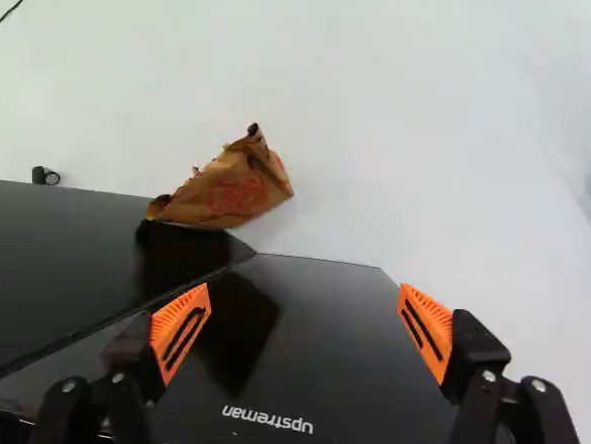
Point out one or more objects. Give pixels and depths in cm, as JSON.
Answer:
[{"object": "brown paper bag", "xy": [233, 189], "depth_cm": 76.2}]

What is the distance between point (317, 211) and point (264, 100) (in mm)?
480

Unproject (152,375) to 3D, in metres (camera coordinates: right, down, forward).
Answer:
(-0.069, 0.074, 0.113)

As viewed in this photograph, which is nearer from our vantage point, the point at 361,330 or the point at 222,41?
the point at 361,330

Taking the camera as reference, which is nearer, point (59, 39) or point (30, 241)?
point (30, 241)

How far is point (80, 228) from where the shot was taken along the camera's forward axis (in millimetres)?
456

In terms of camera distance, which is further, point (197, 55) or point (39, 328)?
point (197, 55)

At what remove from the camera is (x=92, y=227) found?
48.3cm

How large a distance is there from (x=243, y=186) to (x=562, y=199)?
1.112 m

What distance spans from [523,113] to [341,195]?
695mm

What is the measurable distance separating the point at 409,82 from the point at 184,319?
1051 mm

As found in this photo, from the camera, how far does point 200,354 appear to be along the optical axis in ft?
0.799

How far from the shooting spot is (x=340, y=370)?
0.788 ft

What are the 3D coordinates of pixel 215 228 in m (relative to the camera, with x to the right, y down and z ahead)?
(-0.291, 0.024, 0.892)

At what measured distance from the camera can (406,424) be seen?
17.6cm

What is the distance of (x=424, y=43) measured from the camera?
88.2cm

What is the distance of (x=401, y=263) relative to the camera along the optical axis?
2.903 ft

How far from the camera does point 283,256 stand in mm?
931
